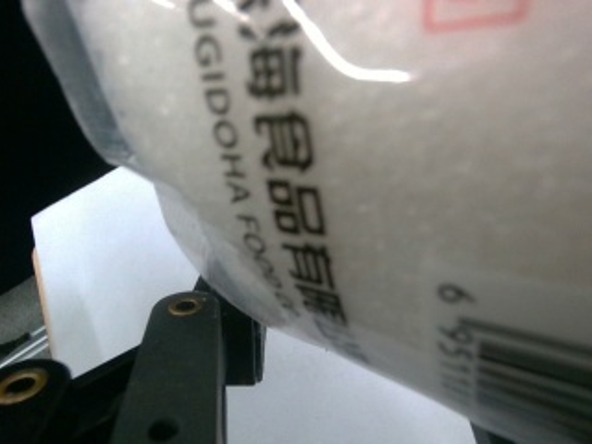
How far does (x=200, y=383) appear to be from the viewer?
6.4 cm

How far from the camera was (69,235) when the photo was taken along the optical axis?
0.299 meters

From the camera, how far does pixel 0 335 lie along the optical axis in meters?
1.127

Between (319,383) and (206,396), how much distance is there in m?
0.132

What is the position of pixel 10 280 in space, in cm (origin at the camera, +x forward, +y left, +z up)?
(113.9, 81.7, -16.6)

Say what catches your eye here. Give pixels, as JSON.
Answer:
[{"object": "bag", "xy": [459, 167]}]

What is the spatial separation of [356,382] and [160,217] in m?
0.181

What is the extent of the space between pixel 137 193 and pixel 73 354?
0.424 ft

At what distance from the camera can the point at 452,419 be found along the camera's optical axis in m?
0.159

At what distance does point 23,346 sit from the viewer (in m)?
1.090

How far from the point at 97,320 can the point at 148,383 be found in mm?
204

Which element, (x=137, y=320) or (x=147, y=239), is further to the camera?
(x=147, y=239)

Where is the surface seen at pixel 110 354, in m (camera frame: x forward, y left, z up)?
(0.222, 0.103, -0.073)

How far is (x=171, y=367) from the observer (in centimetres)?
6.7

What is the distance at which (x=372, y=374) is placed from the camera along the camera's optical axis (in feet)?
0.585

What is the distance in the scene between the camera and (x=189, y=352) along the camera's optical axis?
70mm

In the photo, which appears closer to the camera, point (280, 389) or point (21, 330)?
point (280, 389)

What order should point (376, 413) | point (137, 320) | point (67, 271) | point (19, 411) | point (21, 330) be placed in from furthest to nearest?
point (21, 330), point (67, 271), point (137, 320), point (376, 413), point (19, 411)
